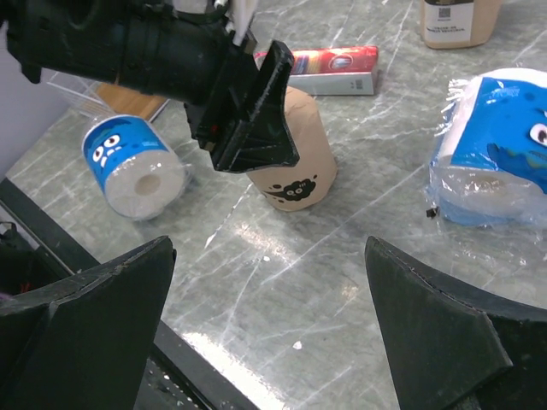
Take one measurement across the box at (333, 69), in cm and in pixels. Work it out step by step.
True size ≈ 6.7 cm
Opposite edges: (333, 49), (333, 95)
Size in the image = 95 - 49 = 46 px
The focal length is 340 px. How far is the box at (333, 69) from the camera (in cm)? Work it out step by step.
Distance = focal length · true size / size in the image = 340 · 6.7 / 46 = 49.5 cm
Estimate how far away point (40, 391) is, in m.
0.071
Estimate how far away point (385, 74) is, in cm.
49.5
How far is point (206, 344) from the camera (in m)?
0.385
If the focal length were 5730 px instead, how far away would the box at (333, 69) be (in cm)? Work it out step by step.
Distance = focal length · true size / size in the image = 5730 · 6.7 / 46 = 834.6 cm
